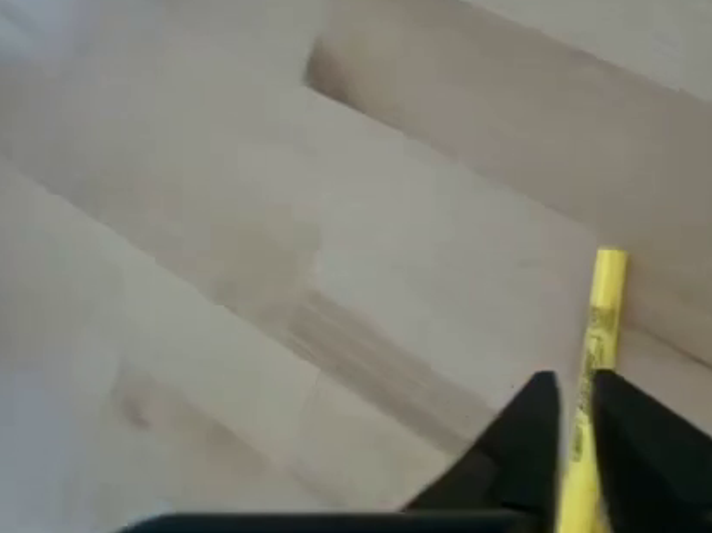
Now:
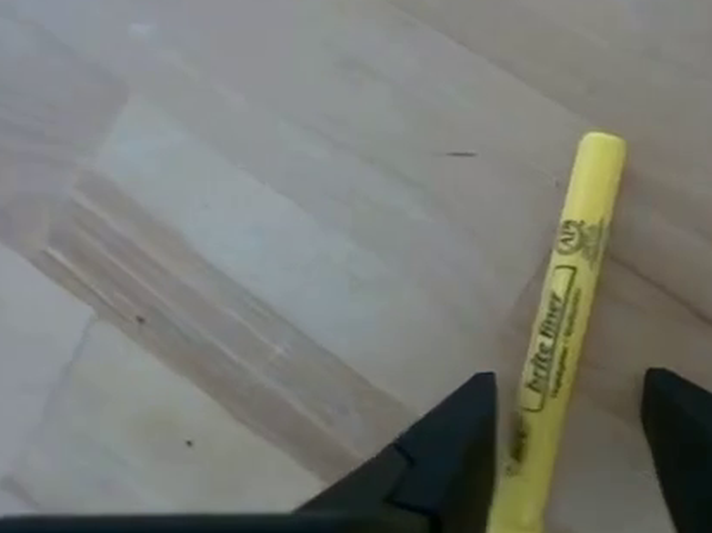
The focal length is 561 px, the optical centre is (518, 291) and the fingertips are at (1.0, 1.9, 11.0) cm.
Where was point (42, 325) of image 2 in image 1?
[295, 378]
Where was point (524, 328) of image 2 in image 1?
[576, 373]
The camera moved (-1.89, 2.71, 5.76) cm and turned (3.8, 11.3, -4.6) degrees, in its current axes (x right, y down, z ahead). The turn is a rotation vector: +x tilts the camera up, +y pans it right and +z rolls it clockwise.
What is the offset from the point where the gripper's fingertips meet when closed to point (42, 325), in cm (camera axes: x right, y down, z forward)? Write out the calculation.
Match in image 1: (295, 378)
Lens distortion: small
Without the rotation = (295, 378) rotated by (-3.8, -11.3, 4.6) degrees = (141, 403)
Shift in x = 141 - 42 = 99 px
Pixels from centre = 141 - 518 = -377 px
Depth = (focal length × move right - pixels from centre × move ahead) / shift = (561 × (-1.89) - (-377) × 5.76) / 99 = (-1060.29 - (-2171.52)) / 99 = 1111.23 / 99 = 11.2 cm
Right of the camera ≈ -9.7 cm
Down from the camera ≈ 0.7 cm
Offset = (right, down, depth) - fingertips = (-9.7, 0.7, 11.2) - (1.0, 1.9, 11.0) = (-10.7, -1.2, 0.2) cm
Between the fingers? no
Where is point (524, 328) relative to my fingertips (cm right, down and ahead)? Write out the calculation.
Match in image 1: (576, 373)
Lens distortion: small
Without the rotation = (576, 373) rotated by (-3.8, -11.3, 4.6) degrees = (457, 412)
Shift in y = 412 - 328 = 84 px
Pixels from centre = 412 - 291 = 121 px
Depth = (focal length × move down - pixels from centre × move ahead) / shift = (561 × 2.71 - 121 × 5.76) / 84 = (1520.31 - 696.96) / 84 = 823.35 / 84 = 9.8 cm
Right of the camera = (x - centre x) × depth / focal length = (524 - 518) × 9.8 / 561 = 0.1 cm
Down from the camera = (y - centre y) × depth / focal length = (328 - 291) × 9.8 / 561 = 0.6 cm
Offset = (right, down, depth) - fingertips = (0.1, 0.6, 9.8) - (1.0, 1.9, 11.0) = (-0.9, -1.3, -1.2) cm
Between the fingers? maybe
